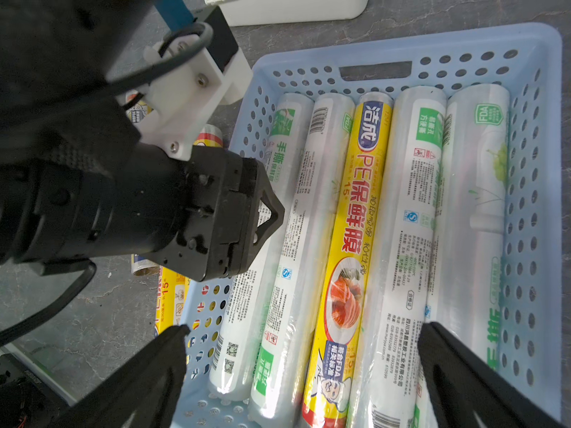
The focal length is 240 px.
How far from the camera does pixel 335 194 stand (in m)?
0.240

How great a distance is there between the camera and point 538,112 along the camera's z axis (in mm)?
158

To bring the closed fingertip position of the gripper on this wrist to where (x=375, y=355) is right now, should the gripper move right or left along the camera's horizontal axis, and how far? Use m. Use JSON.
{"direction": "right", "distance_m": 0.064}

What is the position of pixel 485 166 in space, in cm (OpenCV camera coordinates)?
(16.1, -3.6, 18.1)

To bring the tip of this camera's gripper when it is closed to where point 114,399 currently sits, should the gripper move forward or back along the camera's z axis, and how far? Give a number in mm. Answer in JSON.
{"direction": "back", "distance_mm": 31}

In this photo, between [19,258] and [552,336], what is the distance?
0.246m

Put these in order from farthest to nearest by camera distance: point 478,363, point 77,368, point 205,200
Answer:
1. point 77,368
2. point 205,200
3. point 478,363

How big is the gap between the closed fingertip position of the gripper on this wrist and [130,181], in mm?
100

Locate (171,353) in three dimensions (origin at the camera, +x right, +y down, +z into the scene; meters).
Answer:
(-0.040, 0.046, 0.088)

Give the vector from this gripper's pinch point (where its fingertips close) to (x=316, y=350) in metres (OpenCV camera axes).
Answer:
(0.021, 0.065, 0.120)

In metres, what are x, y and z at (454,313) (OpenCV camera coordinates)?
(0.127, 0.070, 0.173)

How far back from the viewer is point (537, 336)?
0.130 metres

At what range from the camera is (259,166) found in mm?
155

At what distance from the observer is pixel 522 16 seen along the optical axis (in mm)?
239

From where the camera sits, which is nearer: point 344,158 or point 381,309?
point 381,309

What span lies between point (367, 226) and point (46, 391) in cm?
51.7

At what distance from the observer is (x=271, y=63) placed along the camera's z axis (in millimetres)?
258

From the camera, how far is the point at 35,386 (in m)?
0.394

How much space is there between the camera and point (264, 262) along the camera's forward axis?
9.73 inches

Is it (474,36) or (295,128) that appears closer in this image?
(474,36)

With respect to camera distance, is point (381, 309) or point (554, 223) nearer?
point (554, 223)

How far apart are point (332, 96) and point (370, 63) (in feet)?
0.162

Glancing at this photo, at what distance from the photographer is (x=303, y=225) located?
9.30 inches

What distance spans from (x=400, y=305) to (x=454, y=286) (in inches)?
1.70

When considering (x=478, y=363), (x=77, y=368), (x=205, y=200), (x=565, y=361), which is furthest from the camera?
(x=77, y=368)

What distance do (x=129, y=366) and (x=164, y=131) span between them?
0.363 feet

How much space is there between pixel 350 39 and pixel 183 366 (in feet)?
1.265
